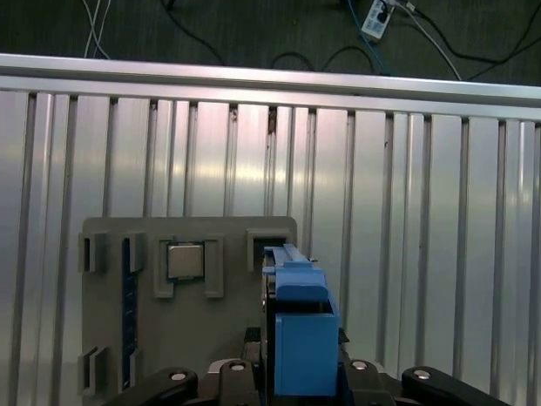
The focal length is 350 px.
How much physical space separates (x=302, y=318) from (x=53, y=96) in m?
0.358

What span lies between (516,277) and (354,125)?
0.752 ft

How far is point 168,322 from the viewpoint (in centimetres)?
32.9

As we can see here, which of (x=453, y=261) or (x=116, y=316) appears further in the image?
(x=453, y=261)

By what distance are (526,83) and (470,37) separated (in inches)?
10.37

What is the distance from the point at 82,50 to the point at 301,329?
4.575ft

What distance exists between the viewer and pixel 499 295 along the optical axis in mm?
351

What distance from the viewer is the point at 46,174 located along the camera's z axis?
1.121 feet

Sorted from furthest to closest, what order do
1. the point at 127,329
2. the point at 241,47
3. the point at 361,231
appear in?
the point at 241,47
the point at 361,231
the point at 127,329

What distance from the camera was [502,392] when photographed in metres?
0.344

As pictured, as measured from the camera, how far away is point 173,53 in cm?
120.0

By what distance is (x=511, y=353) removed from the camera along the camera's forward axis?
347mm

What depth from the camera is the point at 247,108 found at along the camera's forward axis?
13.84 inches

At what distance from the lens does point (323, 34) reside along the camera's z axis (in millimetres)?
1221

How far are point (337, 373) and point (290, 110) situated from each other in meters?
0.282

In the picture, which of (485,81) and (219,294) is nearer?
(219,294)

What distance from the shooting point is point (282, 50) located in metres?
1.213

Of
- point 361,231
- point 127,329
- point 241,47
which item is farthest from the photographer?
point 241,47

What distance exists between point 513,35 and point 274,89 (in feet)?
4.433

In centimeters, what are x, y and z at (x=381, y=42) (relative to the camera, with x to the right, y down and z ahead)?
(39.4, -57.1, 123.1)

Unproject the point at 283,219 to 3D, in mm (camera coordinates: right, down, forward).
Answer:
(13, 16, 338)

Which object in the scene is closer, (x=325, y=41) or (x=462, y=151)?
(x=462, y=151)

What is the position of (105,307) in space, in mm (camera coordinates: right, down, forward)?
(-157, 100, 326)
